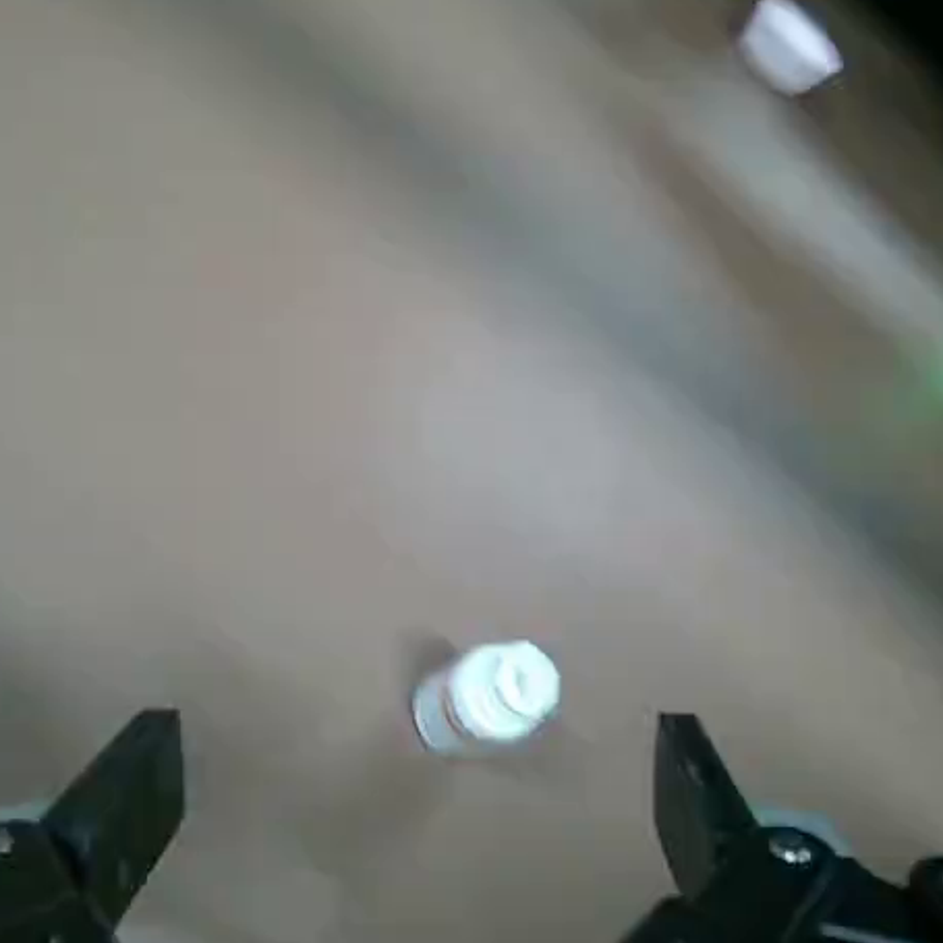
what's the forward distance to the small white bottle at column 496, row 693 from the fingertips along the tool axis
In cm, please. 11.9 cm.
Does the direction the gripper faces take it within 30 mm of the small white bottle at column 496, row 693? no
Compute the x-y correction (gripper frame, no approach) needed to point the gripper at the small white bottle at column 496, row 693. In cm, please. Right: 1.7 cm, down: 4.4 cm.
